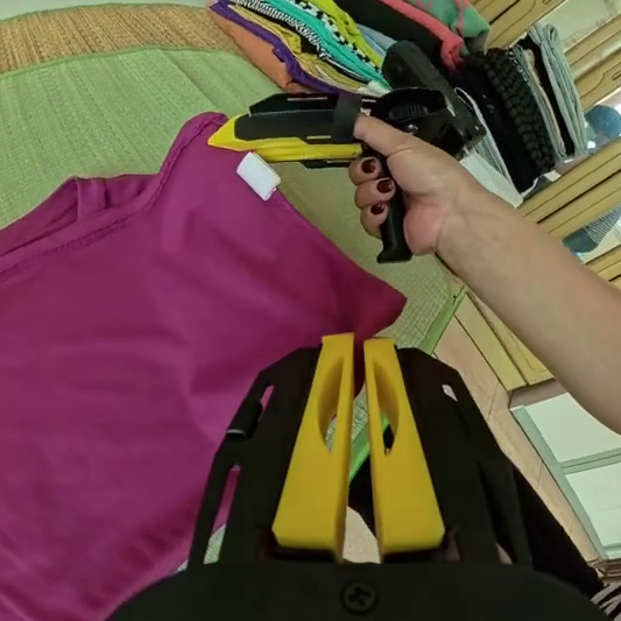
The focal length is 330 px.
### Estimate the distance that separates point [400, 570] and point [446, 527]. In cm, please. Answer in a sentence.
Taking depth into account, point [400, 570] and point [446, 527] are 1.8 cm apart.

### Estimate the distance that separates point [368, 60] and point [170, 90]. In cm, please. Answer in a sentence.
Taking depth into account, point [368, 60] and point [170, 90] are 41.6 cm apart.

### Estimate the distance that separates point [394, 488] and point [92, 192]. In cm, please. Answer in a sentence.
Taking depth into account, point [394, 488] and point [92, 192] are 34.1 cm apart.

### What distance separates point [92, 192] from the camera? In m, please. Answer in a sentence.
The camera sees point [92, 192] at a depth of 0.269 m.

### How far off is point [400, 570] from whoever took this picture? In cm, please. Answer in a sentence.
Point [400, 570] sits 4.4 cm from the camera.

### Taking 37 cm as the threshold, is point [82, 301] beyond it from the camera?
No.

